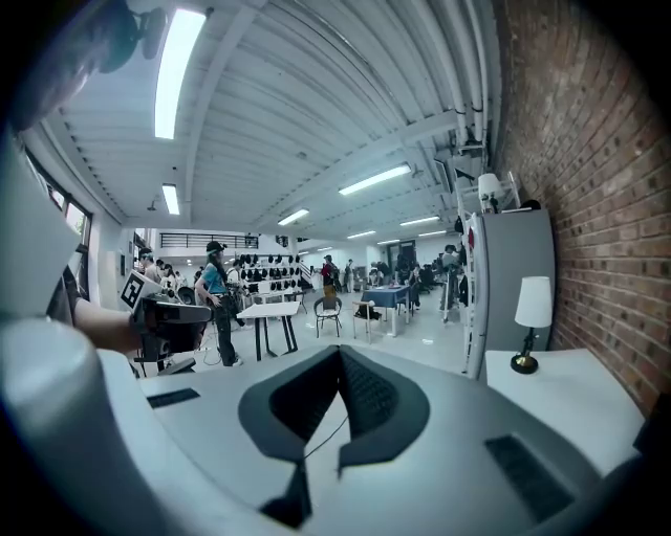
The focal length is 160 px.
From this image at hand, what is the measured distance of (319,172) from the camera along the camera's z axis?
246.2cm

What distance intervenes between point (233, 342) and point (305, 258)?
3.809 m

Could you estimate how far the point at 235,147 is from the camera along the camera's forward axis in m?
1.542

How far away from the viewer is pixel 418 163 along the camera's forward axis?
2.261m

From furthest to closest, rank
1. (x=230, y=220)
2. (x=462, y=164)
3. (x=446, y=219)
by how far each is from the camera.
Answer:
(x=446, y=219)
(x=230, y=220)
(x=462, y=164)

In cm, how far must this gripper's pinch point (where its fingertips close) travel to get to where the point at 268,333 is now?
341.6

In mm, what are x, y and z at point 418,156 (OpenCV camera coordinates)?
(1244, -1782, 2066)

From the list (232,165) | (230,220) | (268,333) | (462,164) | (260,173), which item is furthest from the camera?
(230,220)

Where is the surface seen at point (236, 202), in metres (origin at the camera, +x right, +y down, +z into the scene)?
(-2.344, -1.485, 3.053)

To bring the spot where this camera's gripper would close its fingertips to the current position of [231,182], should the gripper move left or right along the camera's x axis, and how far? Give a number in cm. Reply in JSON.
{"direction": "left", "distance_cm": 194.0}

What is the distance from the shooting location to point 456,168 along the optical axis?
5.647ft

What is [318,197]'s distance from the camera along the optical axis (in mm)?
3420

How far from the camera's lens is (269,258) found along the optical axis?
14.637ft

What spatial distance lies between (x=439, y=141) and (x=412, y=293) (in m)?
2.680

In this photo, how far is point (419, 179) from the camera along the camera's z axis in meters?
2.771

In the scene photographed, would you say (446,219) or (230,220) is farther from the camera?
(446,219)

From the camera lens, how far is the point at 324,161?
7.182 ft

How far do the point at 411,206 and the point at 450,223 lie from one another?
1.733 metres

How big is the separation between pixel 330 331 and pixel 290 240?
3.125 meters

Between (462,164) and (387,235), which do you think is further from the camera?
(387,235)

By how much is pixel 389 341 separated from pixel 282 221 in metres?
3.520

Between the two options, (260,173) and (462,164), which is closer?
(462,164)

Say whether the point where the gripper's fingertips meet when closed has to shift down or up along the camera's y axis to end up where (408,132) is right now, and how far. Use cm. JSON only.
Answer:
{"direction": "up", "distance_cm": 168.6}

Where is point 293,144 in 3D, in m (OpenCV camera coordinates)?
(-0.630, -1.640, 1.749)

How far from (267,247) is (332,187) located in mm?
3403

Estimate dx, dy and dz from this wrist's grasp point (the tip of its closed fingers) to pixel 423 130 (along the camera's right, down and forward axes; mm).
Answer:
(953, -1640, 1247)

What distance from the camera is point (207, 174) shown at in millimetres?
1884
